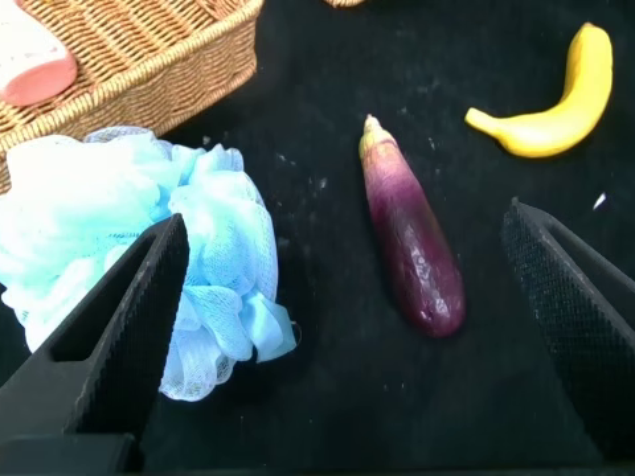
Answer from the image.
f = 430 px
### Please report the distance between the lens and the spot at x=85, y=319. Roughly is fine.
Roughly 3 inches.

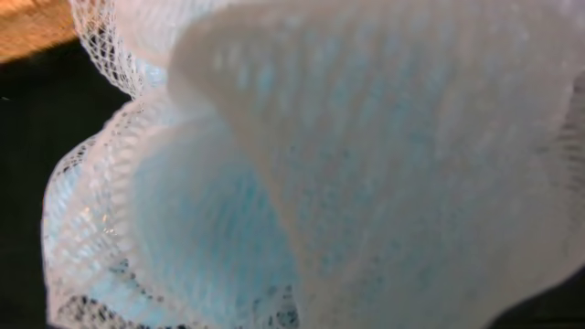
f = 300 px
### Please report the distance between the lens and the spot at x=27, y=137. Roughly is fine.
Roughly 9 inches.

